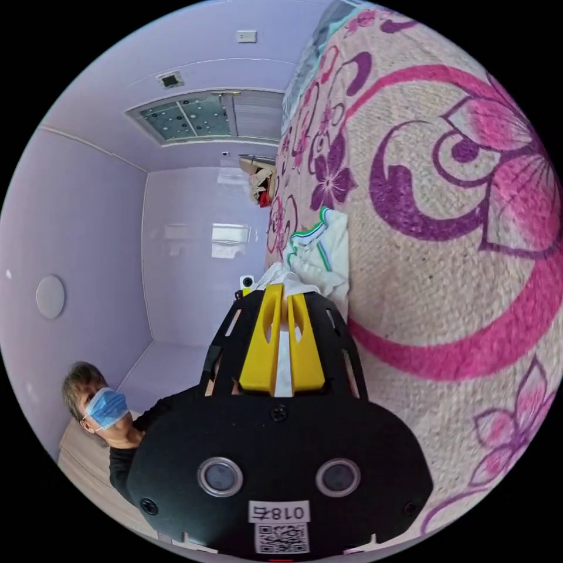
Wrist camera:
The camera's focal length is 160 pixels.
Input: what's the real distance the spot at pixel (373, 304) to the spot at pixel (190, 166)
Roughly is fine.
Output: approximately 3.2 m
Input: what's the real distance the spot at pixel (236, 163) to the spot at pixel (193, 172)
Roughly is fine.
Output: approximately 0.8 m
Input: what's the real distance the spot at pixel (181, 241) to the spot at pixel (390, 227)
Roughly is fine.
Output: approximately 2.9 m
Input: The spot at pixel (244, 261) — depth? Roughly is fine.
Output: approximately 2.5 m
Input: I'm trying to figure out if the spot at pixel (390, 227) or the spot at pixel (193, 172) is closer to the camera. Which?
Output: the spot at pixel (390, 227)
